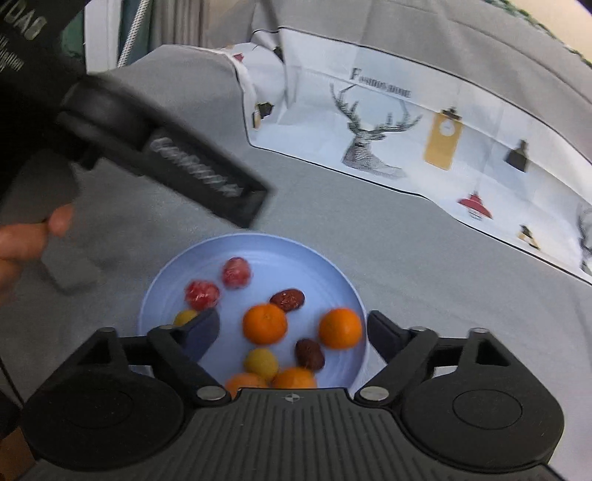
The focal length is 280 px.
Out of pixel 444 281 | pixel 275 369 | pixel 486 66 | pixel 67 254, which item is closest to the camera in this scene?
pixel 275 369

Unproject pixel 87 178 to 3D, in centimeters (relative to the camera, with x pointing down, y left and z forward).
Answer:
(-7.5, 22.2, 23.0)

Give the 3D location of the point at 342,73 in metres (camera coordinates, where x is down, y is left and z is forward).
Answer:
(-0.351, -0.097, 0.472)

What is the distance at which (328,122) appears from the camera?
513mm

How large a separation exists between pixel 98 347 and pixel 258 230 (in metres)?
0.27

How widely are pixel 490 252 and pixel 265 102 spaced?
48.1 cm

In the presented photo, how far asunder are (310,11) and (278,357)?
24.83 inches

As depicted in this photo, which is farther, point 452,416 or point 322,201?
point 322,201

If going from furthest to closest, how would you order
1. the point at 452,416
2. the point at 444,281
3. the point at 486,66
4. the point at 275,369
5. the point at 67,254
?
the point at 486,66
the point at 444,281
the point at 67,254
the point at 275,369
the point at 452,416

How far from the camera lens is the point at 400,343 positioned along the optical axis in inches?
3.88

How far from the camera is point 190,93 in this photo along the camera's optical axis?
325 mm

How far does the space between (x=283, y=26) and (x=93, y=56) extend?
760mm

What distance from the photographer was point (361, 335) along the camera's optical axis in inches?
8.88

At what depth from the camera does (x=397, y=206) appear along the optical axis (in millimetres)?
408

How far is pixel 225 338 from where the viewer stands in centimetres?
22.6

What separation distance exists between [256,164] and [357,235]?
0.20m

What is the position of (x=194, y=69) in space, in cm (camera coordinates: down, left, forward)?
(-26.8, 14.9, 33.2)

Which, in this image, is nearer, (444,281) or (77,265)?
(77,265)

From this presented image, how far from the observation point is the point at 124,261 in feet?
0.85

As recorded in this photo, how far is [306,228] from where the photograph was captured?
1.138 ft

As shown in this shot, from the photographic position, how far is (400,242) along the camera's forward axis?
0.35 meters

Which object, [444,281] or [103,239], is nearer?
[103,239]

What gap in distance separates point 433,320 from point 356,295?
0.341 ft
